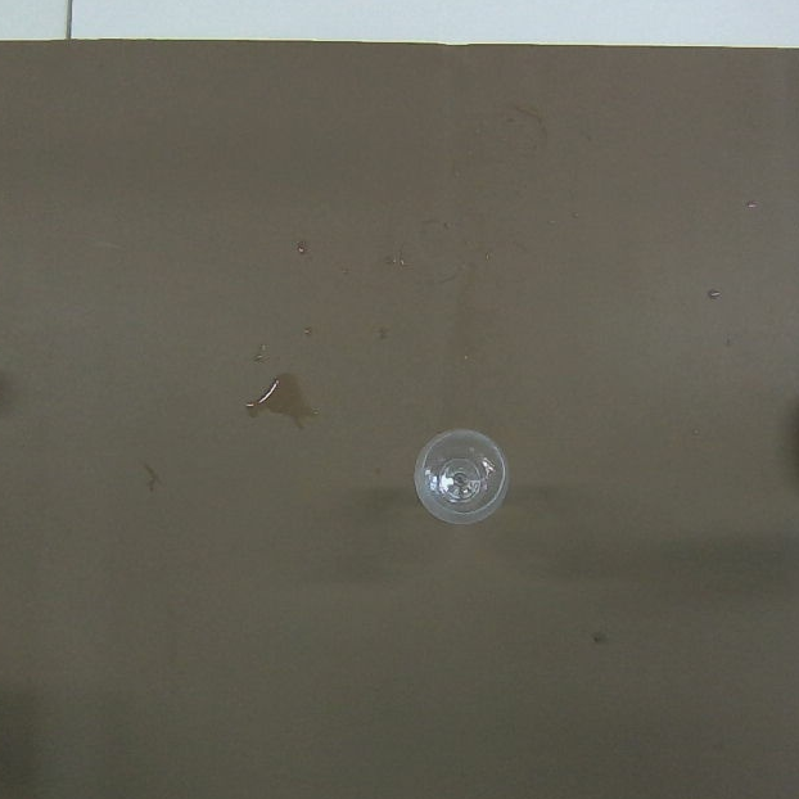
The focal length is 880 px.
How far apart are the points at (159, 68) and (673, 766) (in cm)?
84.6
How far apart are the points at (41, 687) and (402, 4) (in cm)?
76.0
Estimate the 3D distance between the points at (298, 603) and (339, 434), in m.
0.165
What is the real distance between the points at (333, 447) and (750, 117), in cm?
53.4
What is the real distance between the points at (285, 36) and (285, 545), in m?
0.513
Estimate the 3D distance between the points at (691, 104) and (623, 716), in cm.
60.5
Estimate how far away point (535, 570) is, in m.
0.841
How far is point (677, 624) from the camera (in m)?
0.838
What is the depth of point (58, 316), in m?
0.867
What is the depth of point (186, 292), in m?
0.876
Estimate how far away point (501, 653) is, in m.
0.833
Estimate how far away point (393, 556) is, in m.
0.841
